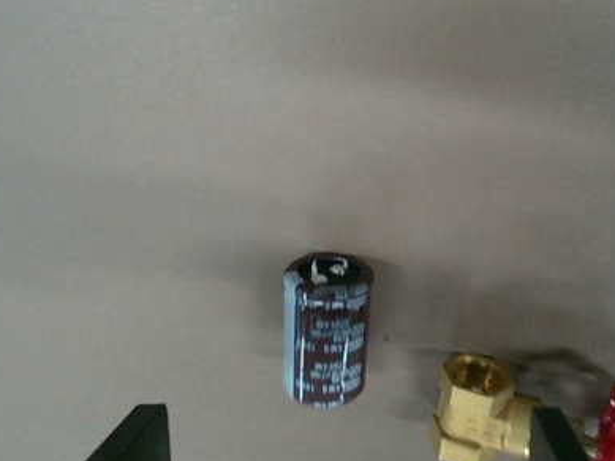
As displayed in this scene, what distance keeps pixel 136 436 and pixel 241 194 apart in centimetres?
10.0

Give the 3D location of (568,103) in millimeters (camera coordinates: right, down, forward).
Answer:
(84, -41, 187)

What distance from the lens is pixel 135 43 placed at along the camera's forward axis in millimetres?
206

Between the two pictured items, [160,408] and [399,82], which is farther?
[399,82]

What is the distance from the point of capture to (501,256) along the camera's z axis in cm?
21.2

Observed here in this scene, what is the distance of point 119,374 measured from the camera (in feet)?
0.856

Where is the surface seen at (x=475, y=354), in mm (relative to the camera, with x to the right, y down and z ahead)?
(64, 47, 228)

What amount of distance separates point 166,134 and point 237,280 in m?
0.059

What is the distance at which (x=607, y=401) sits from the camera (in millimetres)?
206

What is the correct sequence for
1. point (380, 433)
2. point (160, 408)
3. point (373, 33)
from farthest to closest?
point (380, 433) → point (373, 33) → point (160, 408)

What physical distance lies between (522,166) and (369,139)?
0.172 feet

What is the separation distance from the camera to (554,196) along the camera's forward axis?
0.200 meters

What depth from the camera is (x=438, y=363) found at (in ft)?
0.766

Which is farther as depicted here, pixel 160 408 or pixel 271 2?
pixel 271 2

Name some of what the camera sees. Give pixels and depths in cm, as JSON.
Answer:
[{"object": "small black electrolytic capacitor", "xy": [329, 330], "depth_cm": 20.2}]

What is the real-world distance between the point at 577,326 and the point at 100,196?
18.0cm

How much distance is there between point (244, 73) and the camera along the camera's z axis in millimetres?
203

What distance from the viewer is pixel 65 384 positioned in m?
0.267
